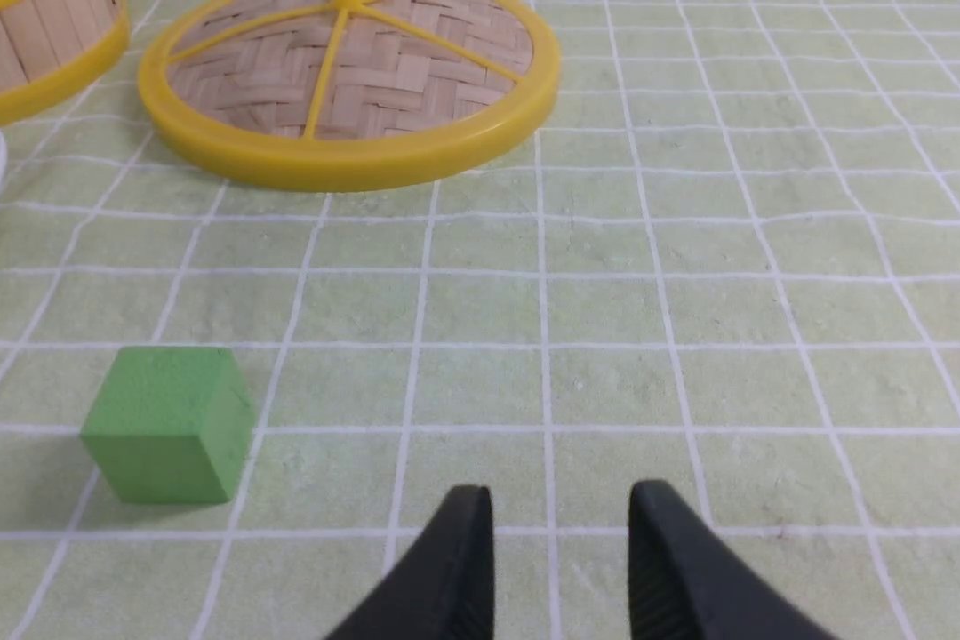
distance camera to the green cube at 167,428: 9 in
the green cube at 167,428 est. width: 2 in
